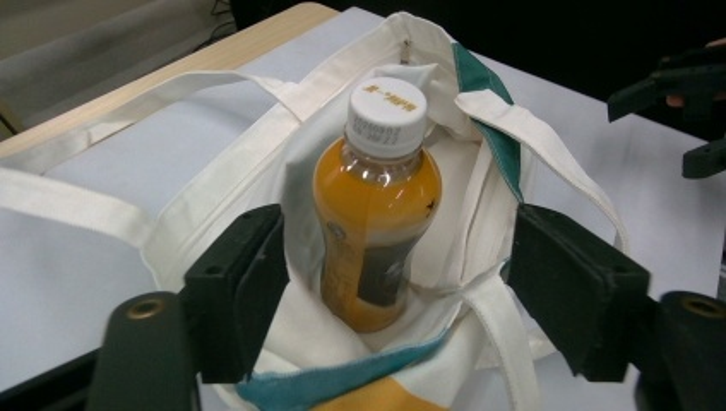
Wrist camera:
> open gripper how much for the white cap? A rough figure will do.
28 millimeters
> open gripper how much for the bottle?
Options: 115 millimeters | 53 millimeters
53 millimeters
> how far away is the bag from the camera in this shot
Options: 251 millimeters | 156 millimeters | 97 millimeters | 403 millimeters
156 millimeters
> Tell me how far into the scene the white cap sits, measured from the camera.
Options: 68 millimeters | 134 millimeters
134 millimeters
